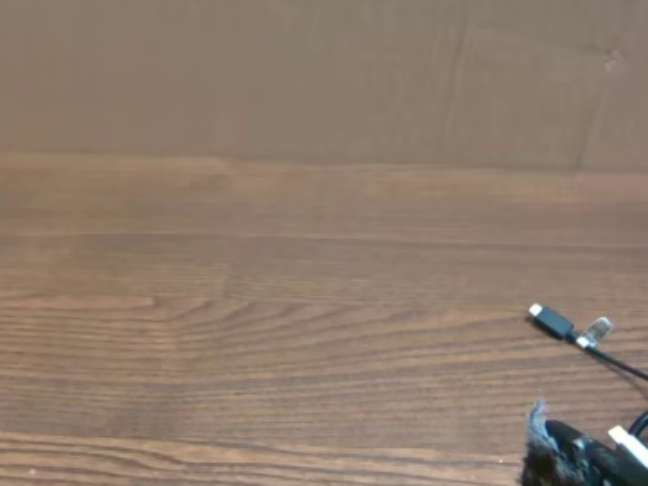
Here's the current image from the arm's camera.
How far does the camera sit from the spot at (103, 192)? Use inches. 20.6 in
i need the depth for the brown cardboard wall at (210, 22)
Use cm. 55.0 cm
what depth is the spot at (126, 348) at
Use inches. 13.7 in
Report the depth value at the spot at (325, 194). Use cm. 55.1 cm
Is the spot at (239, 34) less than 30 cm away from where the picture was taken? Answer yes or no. no
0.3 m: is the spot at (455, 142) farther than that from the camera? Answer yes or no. yes
